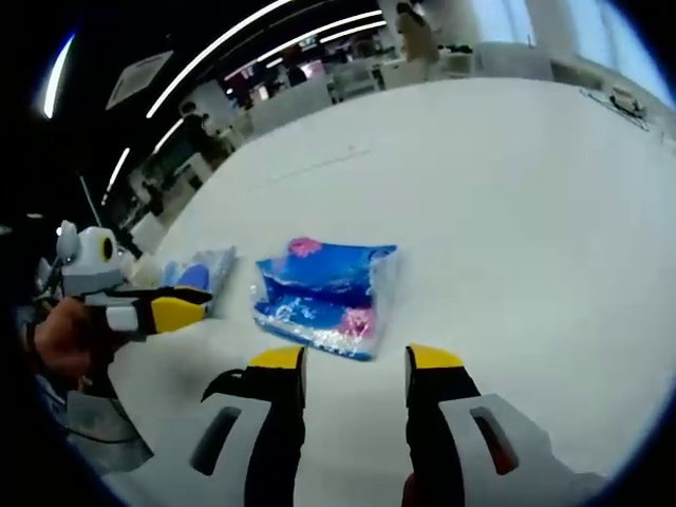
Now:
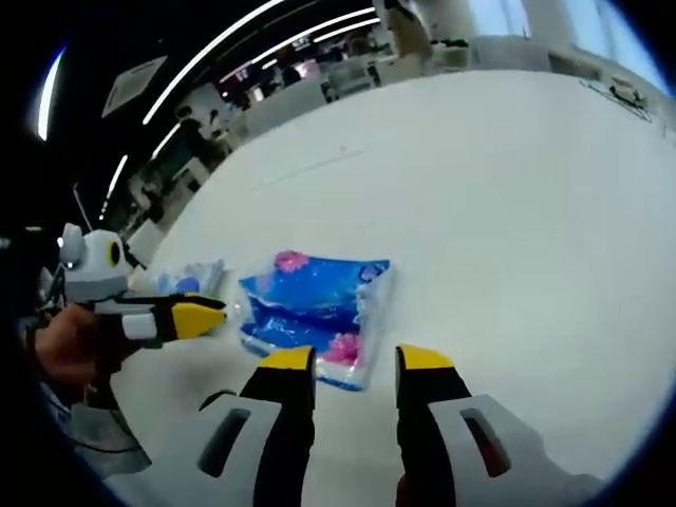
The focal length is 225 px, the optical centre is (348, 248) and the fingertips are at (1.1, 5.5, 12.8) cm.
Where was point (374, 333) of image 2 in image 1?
[384, 301]
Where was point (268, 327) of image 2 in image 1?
[282, 306]
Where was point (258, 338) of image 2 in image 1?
[270, 316]
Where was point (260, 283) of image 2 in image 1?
[276, 265]
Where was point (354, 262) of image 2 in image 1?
[363, 247]
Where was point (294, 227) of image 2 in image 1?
[305, 218]
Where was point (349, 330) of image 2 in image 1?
[360, 304]
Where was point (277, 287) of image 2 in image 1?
[292, 268]
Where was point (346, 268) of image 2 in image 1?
[357, 252]
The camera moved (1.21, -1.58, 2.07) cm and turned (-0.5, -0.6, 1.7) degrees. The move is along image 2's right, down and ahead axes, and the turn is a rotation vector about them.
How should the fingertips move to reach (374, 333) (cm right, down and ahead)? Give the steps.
Same point in image 1: (384, 301)
Lens distortion: too large to triangulate
Depth ≈ 15.5 cm
Right of the camera ≈ 1.9 cm
Down from the camera ≈ 6.3 cm
From the fingertips = (right, down, depth) - fingertips = (1.9, 6.3, 15.5) - (1.1, 5.5, 12.8) = (0.8, 0.8, 2.7) cm
Between the fingers? no
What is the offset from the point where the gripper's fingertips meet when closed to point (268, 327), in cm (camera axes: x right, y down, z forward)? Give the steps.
Same point in image 1: (282, 306)
Lens distortion: too large to triangulate
Depth ≈ 18.1 cm
Right of the camera ≈ -7.0 cm
Down from the camera ≈ 7.1 cm
From the fingertips = (right, down, depth) - fingertips = (-7.0, 7.1, 18.1) - (1.1, 5.5, 12.8) = (-8.1, 1.6, 5.3) cm
Between the fingers? no
